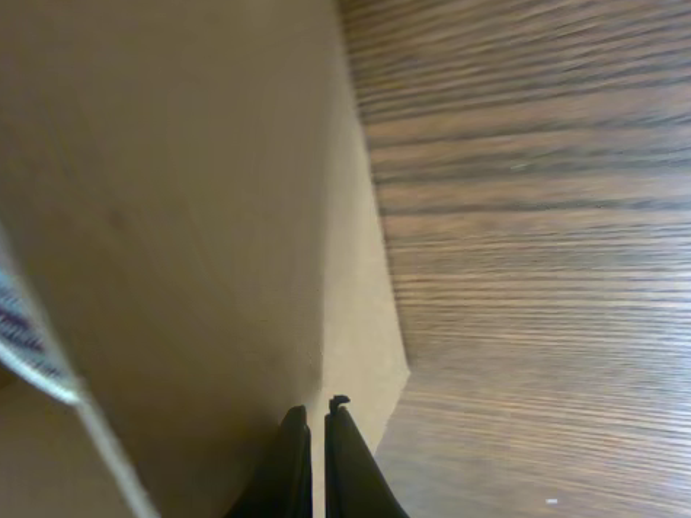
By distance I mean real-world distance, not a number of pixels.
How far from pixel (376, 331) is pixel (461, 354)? 3.3 centimetres
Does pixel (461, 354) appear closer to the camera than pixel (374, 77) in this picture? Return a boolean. false
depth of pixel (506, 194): 12.8 centimetres
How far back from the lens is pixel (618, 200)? 11.8 centimetres
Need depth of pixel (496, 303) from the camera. 14.5 centimetres
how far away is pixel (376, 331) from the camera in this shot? 14.6 centimetres
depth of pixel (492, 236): 13.5 centimetres
